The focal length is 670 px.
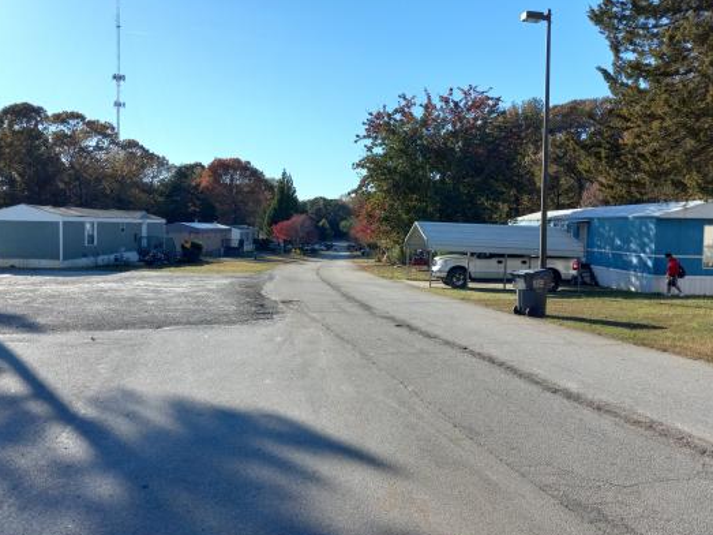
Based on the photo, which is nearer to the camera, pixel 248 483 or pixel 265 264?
pixel 248 483

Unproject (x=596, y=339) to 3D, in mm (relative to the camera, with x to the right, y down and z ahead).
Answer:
(4543, 1356, 12802)

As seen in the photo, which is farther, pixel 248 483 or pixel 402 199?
pixel 402 199

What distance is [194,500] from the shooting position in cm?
453

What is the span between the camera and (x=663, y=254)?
2289cm

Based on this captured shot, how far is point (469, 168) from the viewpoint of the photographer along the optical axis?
40867mm

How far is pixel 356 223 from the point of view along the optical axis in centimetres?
6918

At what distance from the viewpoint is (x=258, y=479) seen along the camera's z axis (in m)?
4.95

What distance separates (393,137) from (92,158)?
33.0 m

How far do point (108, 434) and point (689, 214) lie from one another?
21.5 m

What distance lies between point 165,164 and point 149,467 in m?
76.8

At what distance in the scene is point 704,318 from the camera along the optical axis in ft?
51.0

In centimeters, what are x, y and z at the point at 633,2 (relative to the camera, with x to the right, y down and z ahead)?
(591, -566, 1449)

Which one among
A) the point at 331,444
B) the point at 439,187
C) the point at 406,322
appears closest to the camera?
the point at 331,444

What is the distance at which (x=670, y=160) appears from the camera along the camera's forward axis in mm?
14311

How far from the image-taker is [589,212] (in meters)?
28.6

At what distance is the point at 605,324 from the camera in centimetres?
1482

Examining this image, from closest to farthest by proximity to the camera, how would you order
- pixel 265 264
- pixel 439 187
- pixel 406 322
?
pixel 406 322, pixel 439 187, pixel 265 264

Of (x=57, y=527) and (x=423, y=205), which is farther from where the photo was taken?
(x=423, y=205)

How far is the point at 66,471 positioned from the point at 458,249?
872 inches

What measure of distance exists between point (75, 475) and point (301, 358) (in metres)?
5.29

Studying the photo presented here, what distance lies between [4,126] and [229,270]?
30.6 m

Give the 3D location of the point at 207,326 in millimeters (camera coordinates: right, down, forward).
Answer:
(-2988, 1192, 13369)
